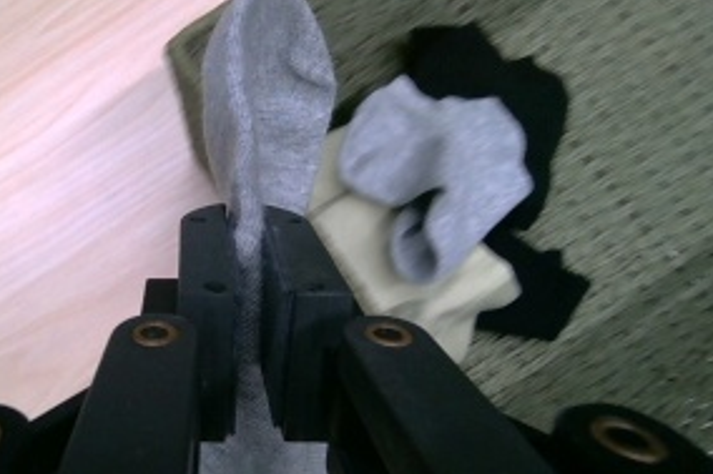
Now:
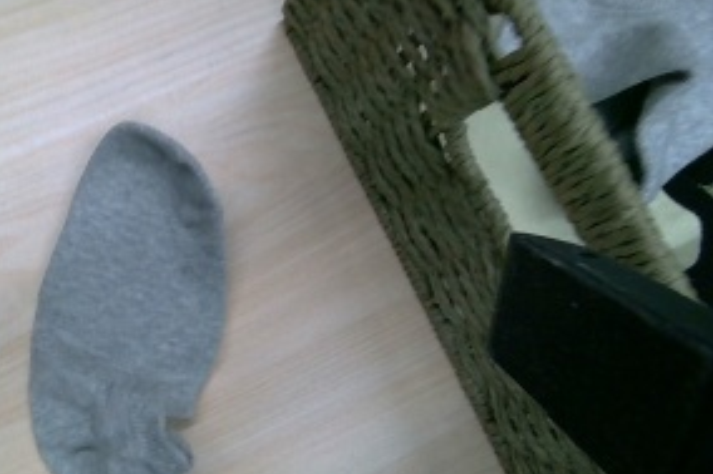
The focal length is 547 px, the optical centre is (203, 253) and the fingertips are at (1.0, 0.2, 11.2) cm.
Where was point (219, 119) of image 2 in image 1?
[159, 236]
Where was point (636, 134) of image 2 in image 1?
[424, 231]
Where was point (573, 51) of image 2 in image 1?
[391, 161]
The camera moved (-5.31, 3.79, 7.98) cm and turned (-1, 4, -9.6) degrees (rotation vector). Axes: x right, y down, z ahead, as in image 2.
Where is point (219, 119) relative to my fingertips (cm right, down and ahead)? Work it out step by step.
Match in image 1: (159, 236)
Lens distortion: small
With the camera's turn undone = (159, 236) rotated by (1, -4, 9.6) degrees = (125, 216)
Shift in y = 216 - 119 = 97 px
Pixels from centre = 216 - 253 = -37 px
Depth = (focal length · move down - pixels from centre · move ahead) / shift = (547 · 3.79 - (-37) · 7.98) / 97 = (2073.13 - (-295.26)) / 97 = 2368.39 / 97 = 24.4 cm
Right of the camera = (x - centre x) · depth / focal length = (219 - 203) · 24.4 / 547 = 0.7 cm
Down from the camera = (y - centre y) · depth / focal length = (119 - 253) · 24.4 / 547 = -6.0 cm
Offset = (right, down, depth) - fingertips = (0.7, -6.0, 24.4) - (1.0, 0.2, 11.2) = (-0.3, -6.2, 13.2) cm
Between the fingers? no
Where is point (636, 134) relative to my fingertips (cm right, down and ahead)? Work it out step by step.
Match in image 1: (424, 231)
Lens distortion: small
With the camera's turn undone = (424, 231) rotated by (1, -4, 9.6) degrees = (382, 255)
Shift in x = 382 - 636 = -254 px
Pixels from centre = 382 - 203 = 179 px
Depth = (focal length · move right - pixels from centre · move ahead) / shift = (547 · (-5.31) - 179 · 7.98) / (-254) = (-2904.57 - 1428.42) / (-254) = -4332.99 / (-254) = 17.1 cm
Right of the camera ≈ 13.7 cm
Down from the camera ≈ -3.8 cm
Offset = (right, down, depth) - fingertips = (13.7, -3.8, 17.1) - (1.0, 0.2, 11.2) = (12.7, -4.0, 5.9) cm
Between the fingers? no
